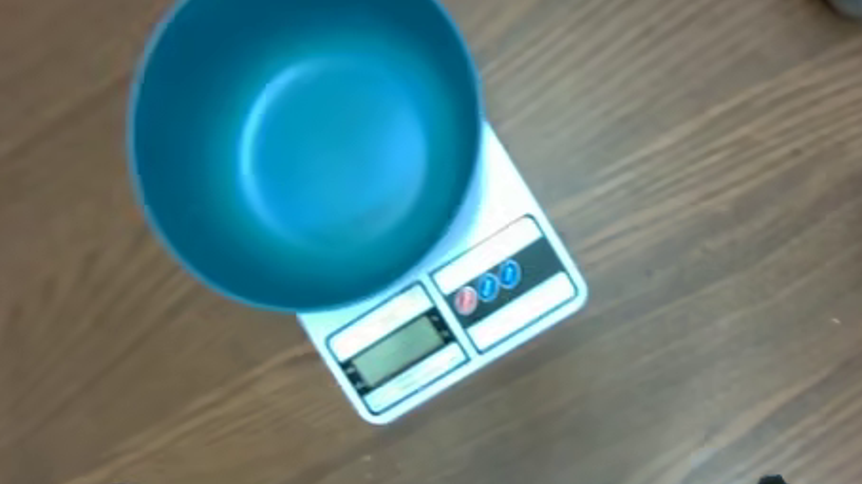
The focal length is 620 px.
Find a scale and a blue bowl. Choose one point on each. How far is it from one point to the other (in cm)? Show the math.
Scale: pixel (496, 285), depth ~ 35.5 cm
Blue bowl: pixel (306, 114), depth ~ 34.0 cm
Difference across the image ~ 14.2 cm
Depth difference = 35.5 - 34.0 = 1.5 cm
Straight-line distance = sqrt(difference across the image**2 + depth difference**2) = sqrt(14.2**2 + 1.5**2) = 14.3 cm
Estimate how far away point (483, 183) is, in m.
0.350
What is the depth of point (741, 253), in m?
0.357
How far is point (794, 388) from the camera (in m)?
0.356
